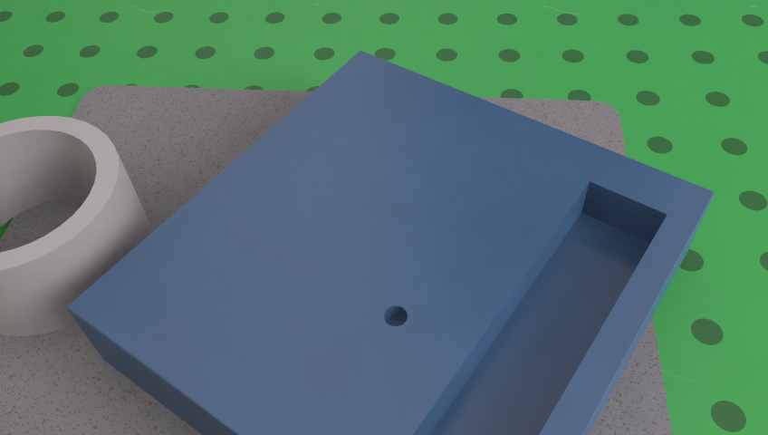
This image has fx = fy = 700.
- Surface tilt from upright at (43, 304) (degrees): 0 degrees
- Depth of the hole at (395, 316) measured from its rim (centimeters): 0.6 cm
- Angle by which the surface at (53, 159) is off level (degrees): 90 degrees
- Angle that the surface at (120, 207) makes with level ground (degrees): 90 degrees
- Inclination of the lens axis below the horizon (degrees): 50 degrees
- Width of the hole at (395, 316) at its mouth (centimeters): 0.9 cm
